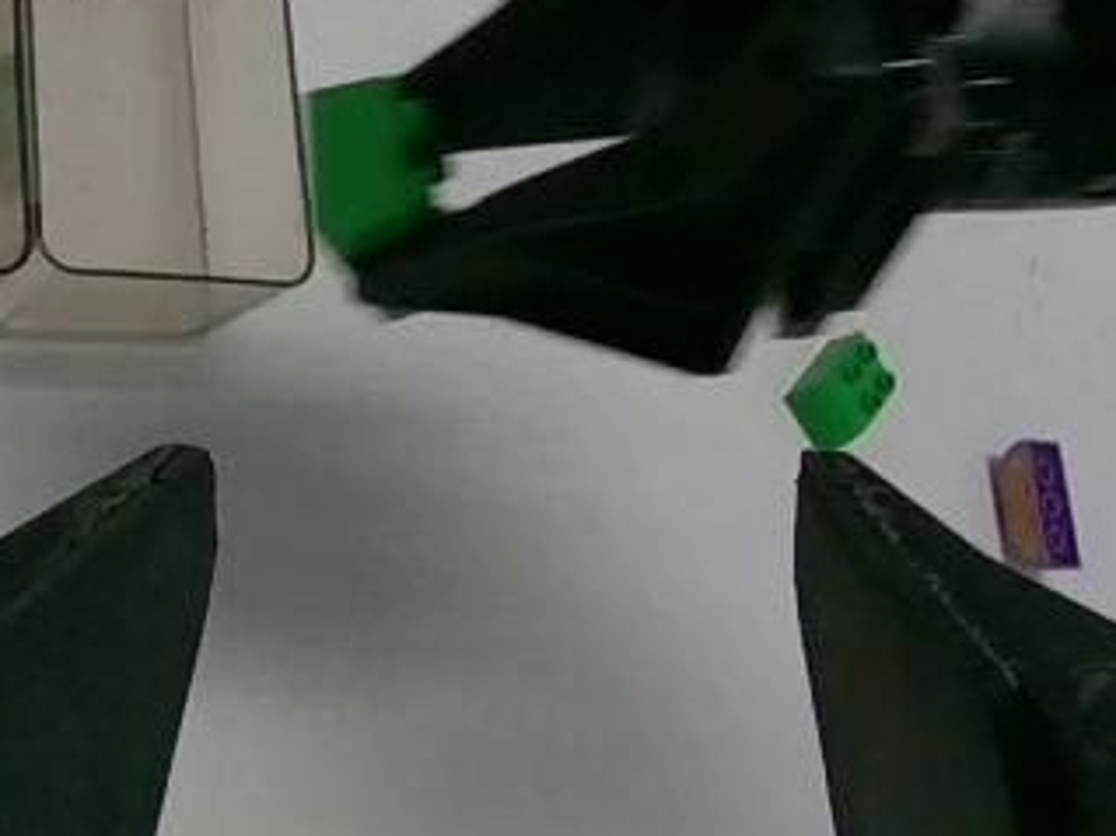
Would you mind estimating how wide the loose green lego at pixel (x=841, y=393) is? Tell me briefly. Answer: The loose green lego at pixel (x=841, y=393): about 50mm.
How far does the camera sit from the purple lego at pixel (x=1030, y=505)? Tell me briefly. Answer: Maybe 662mm.
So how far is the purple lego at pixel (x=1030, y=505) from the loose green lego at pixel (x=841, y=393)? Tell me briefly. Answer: Roughly 140mm.
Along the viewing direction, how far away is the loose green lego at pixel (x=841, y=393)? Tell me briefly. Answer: About 591mm from the camera.
